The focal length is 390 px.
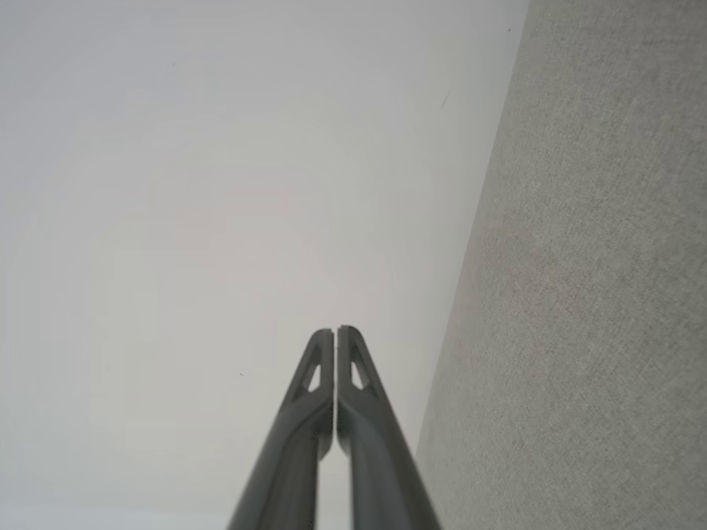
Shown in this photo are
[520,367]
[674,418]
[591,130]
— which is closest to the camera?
[674,418]

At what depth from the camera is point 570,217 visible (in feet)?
0.729

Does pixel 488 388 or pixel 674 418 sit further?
pixel 488 388

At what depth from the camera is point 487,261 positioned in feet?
1.093

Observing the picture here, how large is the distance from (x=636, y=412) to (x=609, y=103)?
0.145 metres

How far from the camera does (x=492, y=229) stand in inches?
12.86

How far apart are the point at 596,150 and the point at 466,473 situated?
291 mm

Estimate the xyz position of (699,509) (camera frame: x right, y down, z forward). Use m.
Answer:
(0.129, 0.091, 0.145)

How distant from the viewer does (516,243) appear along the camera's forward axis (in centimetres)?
28.2

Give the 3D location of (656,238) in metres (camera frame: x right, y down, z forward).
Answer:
(0.126, -0.011, 0.167)

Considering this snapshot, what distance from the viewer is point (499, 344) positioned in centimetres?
29.9

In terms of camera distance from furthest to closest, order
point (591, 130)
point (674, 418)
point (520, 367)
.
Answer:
point (520, 367) → point (591, 130) → point (674, 418)

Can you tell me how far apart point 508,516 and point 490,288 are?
0.549 feet

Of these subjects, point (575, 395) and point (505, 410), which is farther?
point (505, 410)

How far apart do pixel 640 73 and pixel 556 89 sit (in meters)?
0.071

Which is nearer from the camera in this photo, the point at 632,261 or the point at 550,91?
the point at 632,261

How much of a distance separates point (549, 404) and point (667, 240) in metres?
0.119

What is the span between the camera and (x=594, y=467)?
19.8 centimetres

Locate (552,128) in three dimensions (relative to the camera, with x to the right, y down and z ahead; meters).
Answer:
(0.121, -0.083, 0.245)

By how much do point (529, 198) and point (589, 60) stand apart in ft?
0.282

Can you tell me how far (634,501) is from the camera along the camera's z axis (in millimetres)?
174

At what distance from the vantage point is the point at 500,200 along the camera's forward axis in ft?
1.021

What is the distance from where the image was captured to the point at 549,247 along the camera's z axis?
9.53 inches
